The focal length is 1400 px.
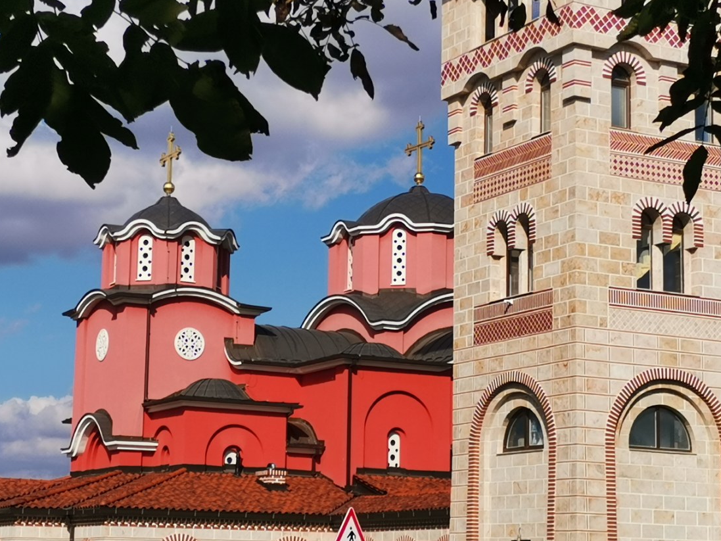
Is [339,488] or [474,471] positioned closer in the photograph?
[474,471]

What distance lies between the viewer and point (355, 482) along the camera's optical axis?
36575 millimetres

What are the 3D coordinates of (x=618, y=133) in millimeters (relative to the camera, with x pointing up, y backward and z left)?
(2426, -24846, -4552)

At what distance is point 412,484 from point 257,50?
33.2m

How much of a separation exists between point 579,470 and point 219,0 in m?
20.8

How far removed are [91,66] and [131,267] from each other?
119 feet

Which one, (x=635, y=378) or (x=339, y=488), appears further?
(x=339, y=488)

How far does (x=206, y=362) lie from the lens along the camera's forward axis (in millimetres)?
38894

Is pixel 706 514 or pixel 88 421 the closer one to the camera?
pixel 706 514

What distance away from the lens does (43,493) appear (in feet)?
112

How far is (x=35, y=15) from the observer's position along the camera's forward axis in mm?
3665

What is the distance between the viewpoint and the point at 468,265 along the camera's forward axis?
1054 inches

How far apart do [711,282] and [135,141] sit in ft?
73.7

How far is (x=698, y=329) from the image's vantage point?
24.8 meters

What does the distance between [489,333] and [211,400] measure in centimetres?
1215

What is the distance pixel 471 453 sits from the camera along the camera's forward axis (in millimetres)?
26036

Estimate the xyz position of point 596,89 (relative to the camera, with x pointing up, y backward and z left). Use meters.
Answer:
(3.18, -24.74, -4.15)

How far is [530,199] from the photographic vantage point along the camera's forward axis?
25.4 m

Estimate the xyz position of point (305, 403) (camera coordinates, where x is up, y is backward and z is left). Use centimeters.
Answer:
(-372, -3908, 153)

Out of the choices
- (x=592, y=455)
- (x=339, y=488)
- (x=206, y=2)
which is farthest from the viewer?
(x=339, y=488)

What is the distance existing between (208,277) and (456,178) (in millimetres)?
14077

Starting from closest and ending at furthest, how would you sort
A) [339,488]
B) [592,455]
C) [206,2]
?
[206,2]
[592,455]
[339,488]

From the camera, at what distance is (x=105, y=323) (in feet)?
129
